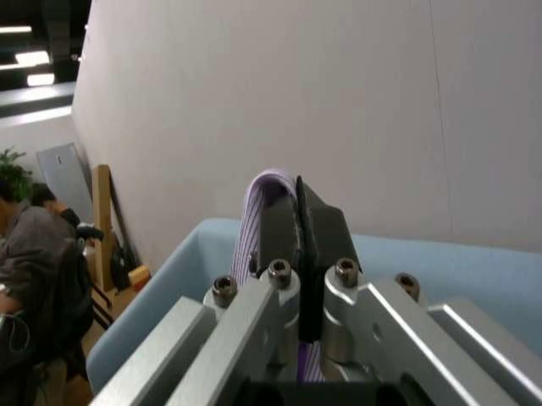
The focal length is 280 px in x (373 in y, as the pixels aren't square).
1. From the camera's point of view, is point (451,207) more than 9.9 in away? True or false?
true
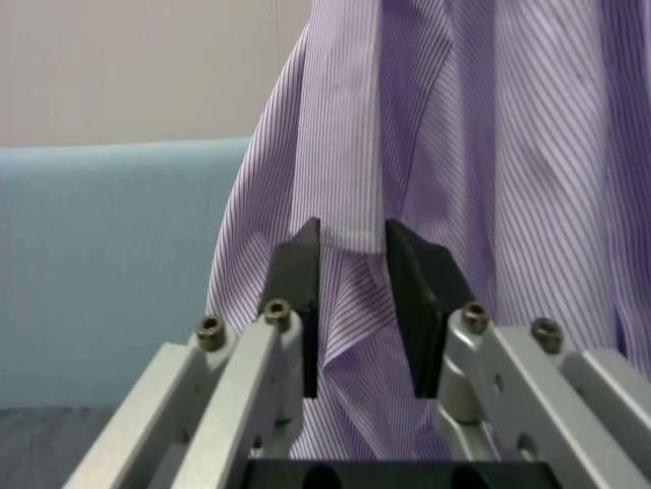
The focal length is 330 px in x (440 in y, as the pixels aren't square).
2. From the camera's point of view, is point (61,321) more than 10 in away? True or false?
true
